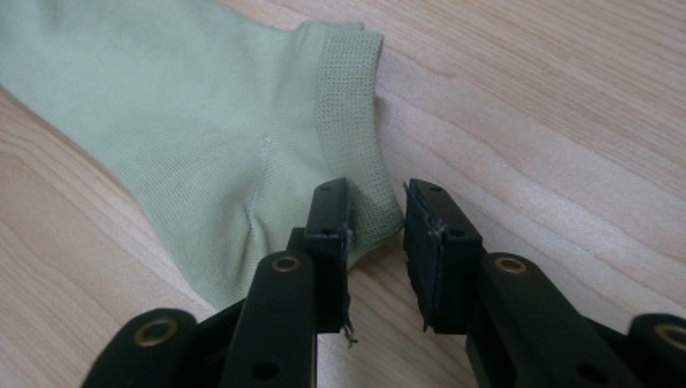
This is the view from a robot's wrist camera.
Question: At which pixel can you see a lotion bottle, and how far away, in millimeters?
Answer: I can't see the lotion bottle here.

Question: What's the camera depth reading for the spot at pixel (636, 167)? Answer in a sentence.
Answer: Its depth is about 116 mm.

Question: Find the depth of the sock at (186, 104). Tell me briefly.
Answer: Looks like 121 mm.

Question: How far back from the lens is the spot at pixel (630, 39)? Answer in a sentence.
Answer: The depth is 125 mm.

